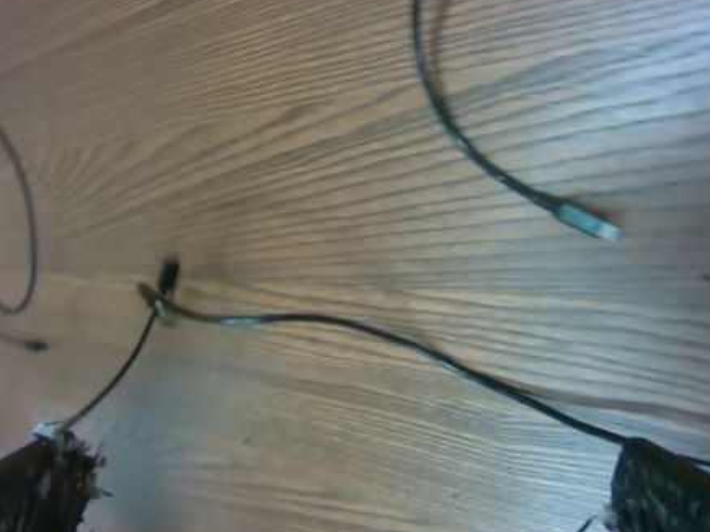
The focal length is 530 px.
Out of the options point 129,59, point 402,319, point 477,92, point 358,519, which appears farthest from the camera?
point 129,59

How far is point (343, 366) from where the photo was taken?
0.37 meters

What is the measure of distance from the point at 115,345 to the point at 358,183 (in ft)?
1.11

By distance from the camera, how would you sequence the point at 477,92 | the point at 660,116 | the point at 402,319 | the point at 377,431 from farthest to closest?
the point at 377,431 → the point at 402,319 → the point at 477,92 → the point at 660,116

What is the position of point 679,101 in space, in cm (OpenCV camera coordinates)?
(14.2, -7.2, 22.8)

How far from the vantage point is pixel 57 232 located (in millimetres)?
544

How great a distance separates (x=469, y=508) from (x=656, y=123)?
250mm

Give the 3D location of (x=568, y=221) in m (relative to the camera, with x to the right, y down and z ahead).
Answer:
(0.105, -0.022, 0.259)

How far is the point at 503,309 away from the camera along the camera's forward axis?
295 millimetres

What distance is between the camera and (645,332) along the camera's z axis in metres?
0.26

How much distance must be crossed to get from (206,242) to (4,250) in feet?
1.17

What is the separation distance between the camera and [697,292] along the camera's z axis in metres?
0.24

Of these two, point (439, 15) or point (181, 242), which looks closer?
point (439, 15)

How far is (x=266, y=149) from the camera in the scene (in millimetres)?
364

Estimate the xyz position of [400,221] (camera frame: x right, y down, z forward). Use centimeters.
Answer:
(2.8, -2.7, 31.9)

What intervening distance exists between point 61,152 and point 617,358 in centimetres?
50.3

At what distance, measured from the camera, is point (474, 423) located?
321 millimetres

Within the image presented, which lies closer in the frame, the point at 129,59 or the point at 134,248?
the point at 129,59

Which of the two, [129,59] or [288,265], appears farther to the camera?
[129,59]

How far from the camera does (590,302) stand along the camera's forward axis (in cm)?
26.8

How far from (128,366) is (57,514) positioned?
482 millimetres

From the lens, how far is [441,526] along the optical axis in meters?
0.35

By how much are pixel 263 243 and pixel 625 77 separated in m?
0.25
